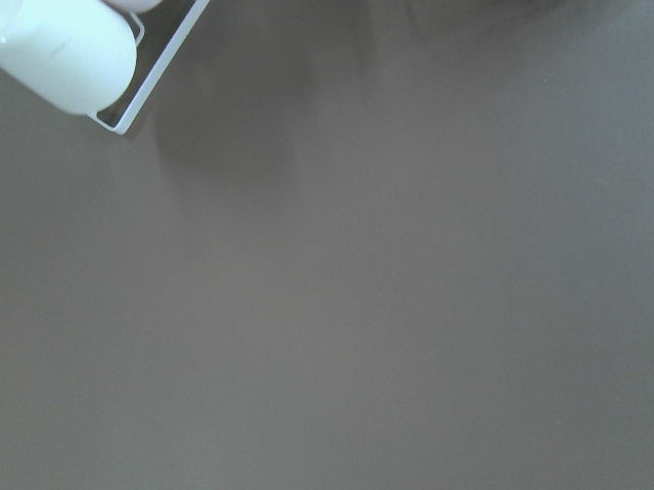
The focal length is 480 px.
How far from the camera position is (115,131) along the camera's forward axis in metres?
0.405

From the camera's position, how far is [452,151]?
0.386m

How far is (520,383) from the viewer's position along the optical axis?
0.376m

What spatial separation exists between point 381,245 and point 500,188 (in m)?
0.105

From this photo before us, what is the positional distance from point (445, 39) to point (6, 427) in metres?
0.504

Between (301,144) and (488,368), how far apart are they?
237mm

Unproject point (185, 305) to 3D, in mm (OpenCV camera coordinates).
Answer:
(-121, 49, 404)

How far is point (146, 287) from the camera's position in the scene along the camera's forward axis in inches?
16.07

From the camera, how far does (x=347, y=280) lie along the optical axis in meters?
0.391

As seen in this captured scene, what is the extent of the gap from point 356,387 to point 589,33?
34.1 cm

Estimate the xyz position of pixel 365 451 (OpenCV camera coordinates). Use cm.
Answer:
(3.1, 16.6, 38.6)

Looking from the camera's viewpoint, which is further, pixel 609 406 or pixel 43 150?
pixel 43 150

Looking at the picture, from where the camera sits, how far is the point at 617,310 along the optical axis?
37.0cm

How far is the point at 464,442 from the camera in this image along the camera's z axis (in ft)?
1.242

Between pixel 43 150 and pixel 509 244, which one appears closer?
pixel 509 244

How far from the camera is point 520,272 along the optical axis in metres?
0.378

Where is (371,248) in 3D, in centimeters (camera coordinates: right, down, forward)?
(3.6, 0.1, 39.0)

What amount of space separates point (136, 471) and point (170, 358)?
0.100 metres

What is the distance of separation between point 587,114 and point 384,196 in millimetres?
172

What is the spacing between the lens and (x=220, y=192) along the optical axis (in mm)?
404

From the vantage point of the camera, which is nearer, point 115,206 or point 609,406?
point 609,406
